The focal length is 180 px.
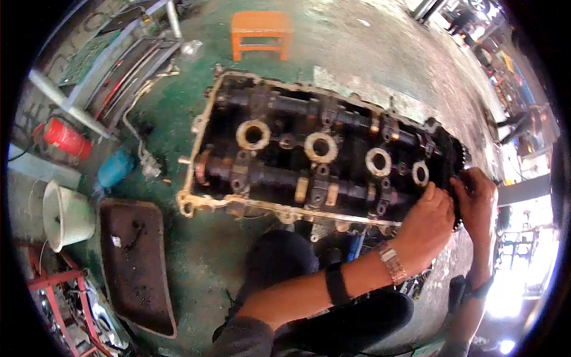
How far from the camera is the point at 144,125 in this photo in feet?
2.133

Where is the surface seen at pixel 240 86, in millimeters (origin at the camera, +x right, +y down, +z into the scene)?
(-64, -136, 227)

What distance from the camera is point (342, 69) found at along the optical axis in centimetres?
90.1

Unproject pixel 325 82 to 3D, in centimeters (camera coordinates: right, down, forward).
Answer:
(20.9, -53.8, 85.9)

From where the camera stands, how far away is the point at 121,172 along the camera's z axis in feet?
1.890

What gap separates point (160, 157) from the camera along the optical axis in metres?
0.671

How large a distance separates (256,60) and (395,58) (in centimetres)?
111.8

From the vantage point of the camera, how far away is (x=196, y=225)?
2.145 ft

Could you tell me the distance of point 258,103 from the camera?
0.690ft

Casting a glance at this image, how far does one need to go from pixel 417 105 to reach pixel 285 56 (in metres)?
0.936

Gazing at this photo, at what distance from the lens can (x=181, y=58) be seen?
71.6cm

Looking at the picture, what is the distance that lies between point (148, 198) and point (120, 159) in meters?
0.262

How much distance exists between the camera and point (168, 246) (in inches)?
25.27

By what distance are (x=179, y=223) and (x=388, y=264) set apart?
2.418 ft

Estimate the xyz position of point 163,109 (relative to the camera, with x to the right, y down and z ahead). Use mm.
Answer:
(-608, -365, 704)

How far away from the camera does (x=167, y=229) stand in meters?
0.647
